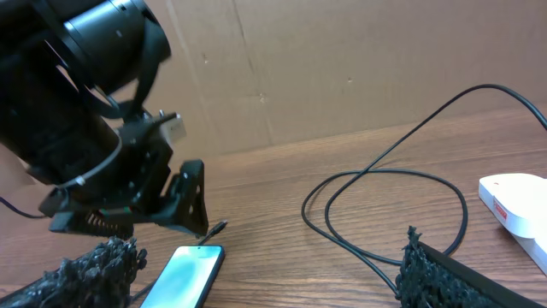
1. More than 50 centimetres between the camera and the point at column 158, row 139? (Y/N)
N
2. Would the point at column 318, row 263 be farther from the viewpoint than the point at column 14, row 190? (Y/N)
N
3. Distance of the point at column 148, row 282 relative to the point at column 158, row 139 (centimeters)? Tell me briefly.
Close to 21.6 centimetres.
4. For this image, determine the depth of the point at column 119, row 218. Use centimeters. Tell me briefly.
Estimated at 21.4 centimetres.
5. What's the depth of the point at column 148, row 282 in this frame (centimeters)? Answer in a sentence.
That's 36.5 centimetres.
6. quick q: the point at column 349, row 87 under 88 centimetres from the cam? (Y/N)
Y
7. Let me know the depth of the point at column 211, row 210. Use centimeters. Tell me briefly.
Roughly 48.3 centimetres.
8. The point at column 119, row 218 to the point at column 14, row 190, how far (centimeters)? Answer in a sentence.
The distance is about 99.9 centimetres.
